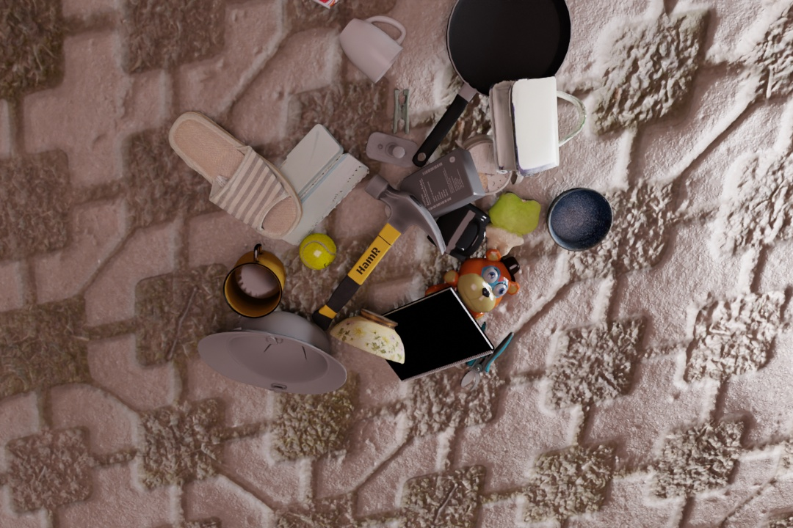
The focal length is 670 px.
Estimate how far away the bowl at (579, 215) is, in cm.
119.4
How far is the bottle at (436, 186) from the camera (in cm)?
114.7
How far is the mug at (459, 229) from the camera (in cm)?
116.9
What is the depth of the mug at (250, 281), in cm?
119.2
